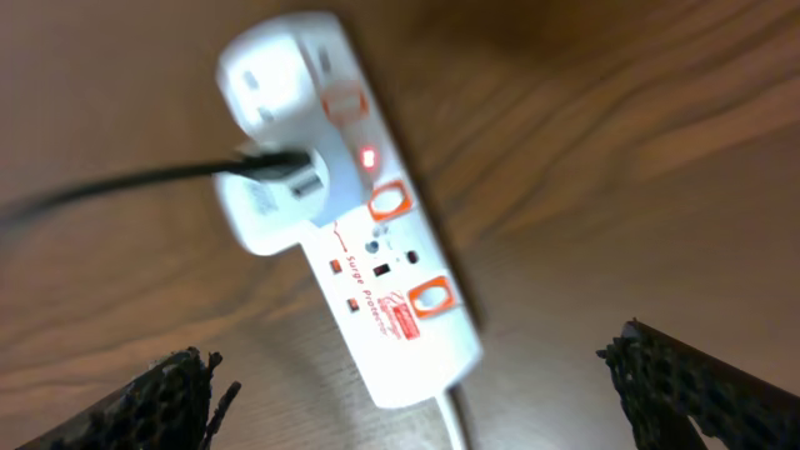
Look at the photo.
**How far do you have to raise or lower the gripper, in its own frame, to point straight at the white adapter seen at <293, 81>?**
Up by 0.051 m

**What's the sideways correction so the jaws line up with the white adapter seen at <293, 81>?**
Left by 0.054 m

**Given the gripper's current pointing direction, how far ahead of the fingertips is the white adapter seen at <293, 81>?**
0.146 m

